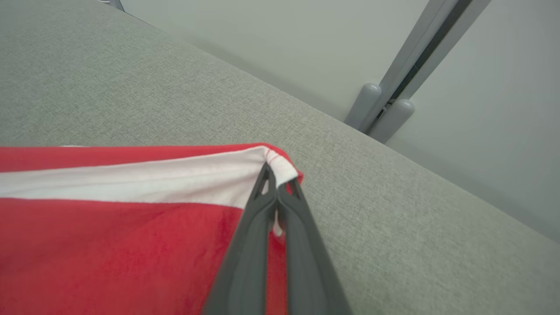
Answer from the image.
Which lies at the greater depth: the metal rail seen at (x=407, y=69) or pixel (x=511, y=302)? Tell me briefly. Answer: the metal rail seen at (x=407, y=69)
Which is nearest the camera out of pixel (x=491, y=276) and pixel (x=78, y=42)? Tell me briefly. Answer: It looks like pixel (x=491, y=276) is nearer.
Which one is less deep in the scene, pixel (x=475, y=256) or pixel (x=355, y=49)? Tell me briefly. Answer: Pixel (x=475, y=256) is closest.
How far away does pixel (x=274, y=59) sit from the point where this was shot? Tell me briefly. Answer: Close to 20.8 in.
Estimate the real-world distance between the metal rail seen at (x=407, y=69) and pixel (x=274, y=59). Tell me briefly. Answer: Around 11.7 in, point to point.
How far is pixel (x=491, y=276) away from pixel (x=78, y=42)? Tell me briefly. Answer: Approximately 18.1 in.
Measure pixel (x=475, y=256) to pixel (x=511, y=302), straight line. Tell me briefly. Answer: Estimated: 1.4 in.
